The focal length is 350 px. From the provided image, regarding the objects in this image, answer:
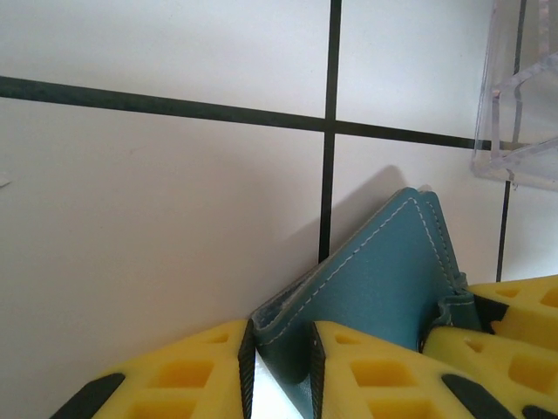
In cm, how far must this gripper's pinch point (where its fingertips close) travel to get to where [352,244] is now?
3.2

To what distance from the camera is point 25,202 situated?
7.0 cm

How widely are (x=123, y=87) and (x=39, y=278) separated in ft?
0.147

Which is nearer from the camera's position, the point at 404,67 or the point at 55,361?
the point at 55,361

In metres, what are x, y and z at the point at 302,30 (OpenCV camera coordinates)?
(0.007, -0.050, 0.096)

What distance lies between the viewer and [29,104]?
0.224 feet

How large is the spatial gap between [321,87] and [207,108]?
3.5cm

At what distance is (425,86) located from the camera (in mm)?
121

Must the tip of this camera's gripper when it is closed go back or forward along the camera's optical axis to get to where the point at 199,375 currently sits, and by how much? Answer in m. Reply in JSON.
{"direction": "back", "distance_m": 0.022}

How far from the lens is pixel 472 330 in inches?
4.64

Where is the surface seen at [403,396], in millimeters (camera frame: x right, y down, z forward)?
(21, 31, 57)

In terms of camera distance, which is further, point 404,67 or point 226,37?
point 404,67

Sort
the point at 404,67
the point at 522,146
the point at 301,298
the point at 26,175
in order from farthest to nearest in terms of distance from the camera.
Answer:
1. the point at 522,146
2. the point at 404,67
3. the point at 301,298
4. the point at 26,175

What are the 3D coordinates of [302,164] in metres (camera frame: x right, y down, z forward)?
(0.007, -0.014, 0.100)

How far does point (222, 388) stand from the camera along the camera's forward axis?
60 millimetres

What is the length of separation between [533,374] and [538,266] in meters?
0.106

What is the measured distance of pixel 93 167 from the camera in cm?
7.5

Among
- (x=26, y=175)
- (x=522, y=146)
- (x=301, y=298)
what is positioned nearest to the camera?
(x=26, y=175)

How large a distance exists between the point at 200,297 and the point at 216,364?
0.079 feet

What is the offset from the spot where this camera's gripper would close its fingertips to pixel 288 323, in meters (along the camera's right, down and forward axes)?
(0.001, -0.005, -0.004)

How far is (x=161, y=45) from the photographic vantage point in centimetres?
7.9

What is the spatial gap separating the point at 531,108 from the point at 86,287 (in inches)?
7.30

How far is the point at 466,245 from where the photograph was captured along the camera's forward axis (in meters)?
0.142

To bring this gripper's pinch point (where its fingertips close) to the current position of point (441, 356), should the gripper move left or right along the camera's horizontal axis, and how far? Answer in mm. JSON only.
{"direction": "right", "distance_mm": 49}

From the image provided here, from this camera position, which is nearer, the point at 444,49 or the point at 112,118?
the point at 112,118

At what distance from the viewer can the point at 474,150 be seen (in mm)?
139

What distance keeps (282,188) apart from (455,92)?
3.25 inches
